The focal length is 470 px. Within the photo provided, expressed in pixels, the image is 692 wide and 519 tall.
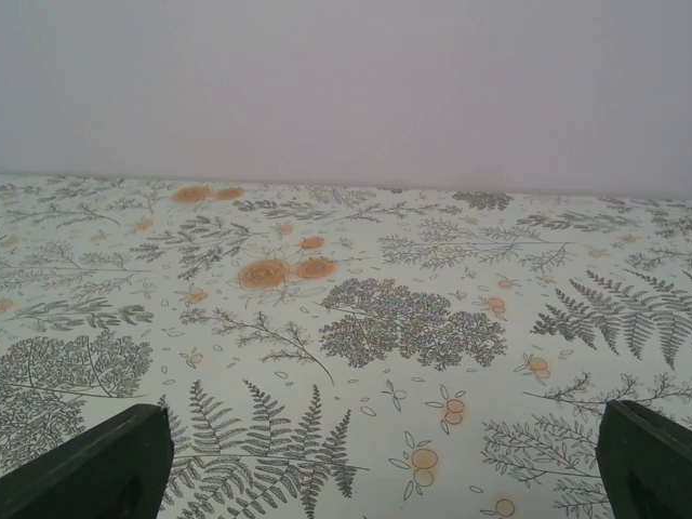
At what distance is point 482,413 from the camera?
0.245 meters

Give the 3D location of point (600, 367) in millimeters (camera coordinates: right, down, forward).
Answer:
(152, 64, 264)

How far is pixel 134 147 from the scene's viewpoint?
52.8 centimetres

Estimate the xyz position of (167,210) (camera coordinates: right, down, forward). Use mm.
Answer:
(-176, -49, 474)

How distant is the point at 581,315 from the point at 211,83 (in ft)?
1.295

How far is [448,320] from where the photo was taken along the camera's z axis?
30.8cm

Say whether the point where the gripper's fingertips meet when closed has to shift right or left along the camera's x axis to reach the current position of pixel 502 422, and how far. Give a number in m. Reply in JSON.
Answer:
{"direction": "right", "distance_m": 0.075}

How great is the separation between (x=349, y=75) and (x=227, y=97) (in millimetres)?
128

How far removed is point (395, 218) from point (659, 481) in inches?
14.17

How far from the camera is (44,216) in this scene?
0.479 metres

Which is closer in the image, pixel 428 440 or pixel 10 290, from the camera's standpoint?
pixel 428 440

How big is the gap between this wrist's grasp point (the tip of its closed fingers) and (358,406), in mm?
169

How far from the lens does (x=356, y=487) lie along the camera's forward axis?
218 millimetres

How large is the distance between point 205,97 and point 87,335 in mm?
265

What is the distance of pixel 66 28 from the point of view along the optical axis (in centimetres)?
46.7

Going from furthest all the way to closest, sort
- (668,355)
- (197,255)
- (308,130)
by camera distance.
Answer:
1. (308,130)
2. (197,255)
3. (668,355)

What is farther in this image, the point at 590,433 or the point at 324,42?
the point at 324,42

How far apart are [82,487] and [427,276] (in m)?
0.296

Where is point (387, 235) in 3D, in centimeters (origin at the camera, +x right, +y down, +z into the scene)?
(3.7, -2.1, 40.6)

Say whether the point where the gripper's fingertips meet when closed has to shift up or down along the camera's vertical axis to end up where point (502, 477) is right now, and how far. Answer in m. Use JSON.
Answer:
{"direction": "down", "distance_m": 0.069}

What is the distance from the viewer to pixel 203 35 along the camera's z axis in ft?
1.448

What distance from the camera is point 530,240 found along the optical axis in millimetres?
381

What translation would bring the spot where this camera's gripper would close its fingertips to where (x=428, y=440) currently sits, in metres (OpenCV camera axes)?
(0.034, 0.058, 0.141)

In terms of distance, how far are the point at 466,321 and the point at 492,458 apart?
0.102 meters

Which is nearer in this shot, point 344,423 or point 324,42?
point 344,423

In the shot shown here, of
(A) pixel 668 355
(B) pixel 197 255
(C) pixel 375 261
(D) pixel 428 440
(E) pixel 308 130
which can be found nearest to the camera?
(D) pixel 428 440

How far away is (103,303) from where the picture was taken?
35.3 centimetres
